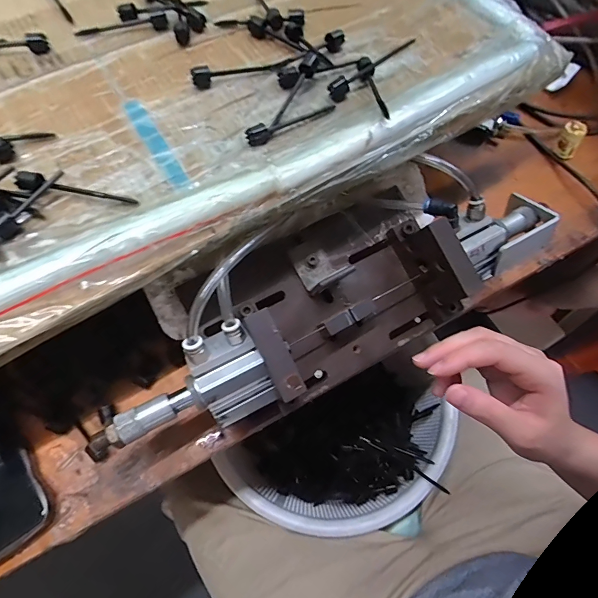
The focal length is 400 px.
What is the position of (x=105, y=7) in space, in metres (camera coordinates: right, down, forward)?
(-0.196, -0.296, 0.401)

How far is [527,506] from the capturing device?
1.526 feet

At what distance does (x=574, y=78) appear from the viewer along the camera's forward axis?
1.910 ft

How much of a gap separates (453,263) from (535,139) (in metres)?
0.34

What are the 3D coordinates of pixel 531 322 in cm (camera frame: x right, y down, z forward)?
(60.0, 6.0, 102.1)

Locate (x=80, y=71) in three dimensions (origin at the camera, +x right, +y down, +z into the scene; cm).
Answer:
(-19.7, -20.5, 35.7)

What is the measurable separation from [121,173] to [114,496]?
0.27 meters

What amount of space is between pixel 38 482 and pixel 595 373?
1.25m

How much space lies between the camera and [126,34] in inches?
15.00

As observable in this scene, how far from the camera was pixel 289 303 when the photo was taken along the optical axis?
374 mm

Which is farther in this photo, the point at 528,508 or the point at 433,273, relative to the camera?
the point at 528,508

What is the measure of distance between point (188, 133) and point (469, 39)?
30.2 cm

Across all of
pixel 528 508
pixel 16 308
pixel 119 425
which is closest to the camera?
pixel 16 308

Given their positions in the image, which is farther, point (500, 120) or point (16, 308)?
point (500, 120)

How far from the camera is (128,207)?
29.7cm

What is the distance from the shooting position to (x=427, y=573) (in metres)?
0.44

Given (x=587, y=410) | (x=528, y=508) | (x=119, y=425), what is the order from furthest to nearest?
(x=587, y=410) → (x=528, y=508) → (x=119, y=425)

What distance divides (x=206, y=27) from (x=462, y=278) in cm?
34.4

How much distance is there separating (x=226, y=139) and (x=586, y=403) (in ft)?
3.84

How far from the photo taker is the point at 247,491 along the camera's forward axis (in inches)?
20.09

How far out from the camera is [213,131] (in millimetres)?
338

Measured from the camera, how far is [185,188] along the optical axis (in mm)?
305

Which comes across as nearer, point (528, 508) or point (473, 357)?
point (473, 357)
